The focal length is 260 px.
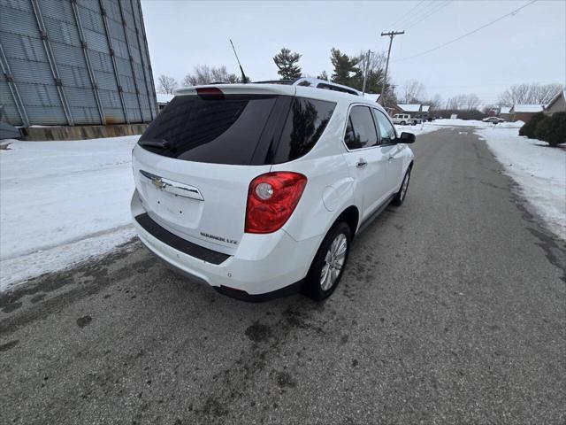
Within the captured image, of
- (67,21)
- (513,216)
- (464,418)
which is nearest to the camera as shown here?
(464,418)

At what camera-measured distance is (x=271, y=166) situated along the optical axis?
164 cm

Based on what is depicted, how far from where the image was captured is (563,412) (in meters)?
1.58

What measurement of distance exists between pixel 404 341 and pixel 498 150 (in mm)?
18098

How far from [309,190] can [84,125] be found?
551 inches

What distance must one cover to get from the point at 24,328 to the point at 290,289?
2163mm

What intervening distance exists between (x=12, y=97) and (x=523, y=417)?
582 inches

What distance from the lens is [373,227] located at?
4.13 metres

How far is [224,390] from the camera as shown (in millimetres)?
1665

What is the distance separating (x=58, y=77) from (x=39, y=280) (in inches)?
477

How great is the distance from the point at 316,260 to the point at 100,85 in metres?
14.9

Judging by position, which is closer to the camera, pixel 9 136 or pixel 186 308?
pixel 186 308

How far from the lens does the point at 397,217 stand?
4594 mm

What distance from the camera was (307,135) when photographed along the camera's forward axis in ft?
6.18

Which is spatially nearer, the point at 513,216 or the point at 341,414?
the point at 341,414

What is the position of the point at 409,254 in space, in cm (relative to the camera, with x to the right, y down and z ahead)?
(165, 55, 338)

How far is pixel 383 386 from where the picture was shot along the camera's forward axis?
5.64 ft

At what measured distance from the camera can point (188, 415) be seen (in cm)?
152

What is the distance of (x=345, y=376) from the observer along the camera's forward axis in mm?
1774

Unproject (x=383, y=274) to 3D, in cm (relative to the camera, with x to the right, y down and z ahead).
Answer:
(114, 71, 293)

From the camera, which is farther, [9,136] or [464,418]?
[9,136]

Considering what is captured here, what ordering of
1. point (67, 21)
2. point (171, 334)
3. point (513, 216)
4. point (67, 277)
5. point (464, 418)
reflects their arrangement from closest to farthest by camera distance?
1. point (464, 418)
2. point (171, 334)
3. point (67, 277)
4. point (513, 216)
5. point (67, 21)

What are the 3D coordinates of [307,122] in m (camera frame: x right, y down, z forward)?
(0.18, -0.66, 1.91)
